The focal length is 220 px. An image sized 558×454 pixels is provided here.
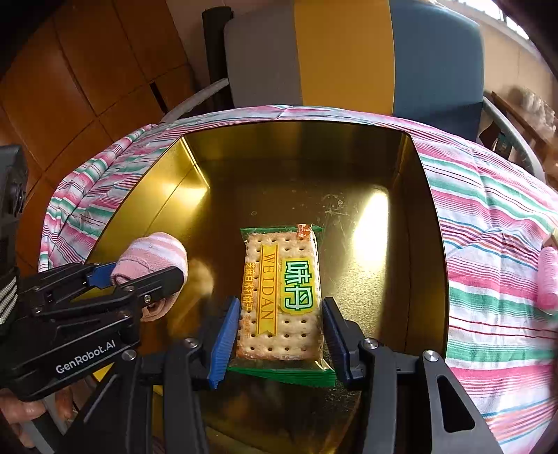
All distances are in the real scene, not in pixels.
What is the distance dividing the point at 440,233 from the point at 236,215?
0.173m

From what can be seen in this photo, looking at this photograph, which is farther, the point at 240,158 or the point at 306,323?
the point at 240,158

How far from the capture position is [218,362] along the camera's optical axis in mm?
74

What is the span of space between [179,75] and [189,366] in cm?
157.1

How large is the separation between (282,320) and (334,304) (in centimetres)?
2.9

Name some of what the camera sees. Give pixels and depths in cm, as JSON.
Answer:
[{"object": "sock", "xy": [153, 251], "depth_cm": 14.6}, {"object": "gold metal tin", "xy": [429, 216], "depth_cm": 11.2}, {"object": "Weidan cracker packet", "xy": [283, 293], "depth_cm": 12.2}]

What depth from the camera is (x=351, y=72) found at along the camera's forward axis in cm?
56.9

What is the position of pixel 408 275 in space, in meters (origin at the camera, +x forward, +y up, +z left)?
(0.138, -0.022, -0.097)

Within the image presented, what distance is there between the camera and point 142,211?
209mm

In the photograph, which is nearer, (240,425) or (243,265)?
(240,425)

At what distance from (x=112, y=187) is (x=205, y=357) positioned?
45.6 cm

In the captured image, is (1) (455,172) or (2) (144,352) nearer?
(2) (144,352)

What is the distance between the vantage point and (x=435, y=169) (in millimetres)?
195

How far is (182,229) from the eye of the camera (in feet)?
0.692

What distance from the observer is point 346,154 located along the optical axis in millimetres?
204

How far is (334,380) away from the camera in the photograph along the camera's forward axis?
10.0 centimetres

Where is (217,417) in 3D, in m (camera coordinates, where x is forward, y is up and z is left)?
(0.108, -0.118, 0.042)

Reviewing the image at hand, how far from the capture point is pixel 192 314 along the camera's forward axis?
15.7cm
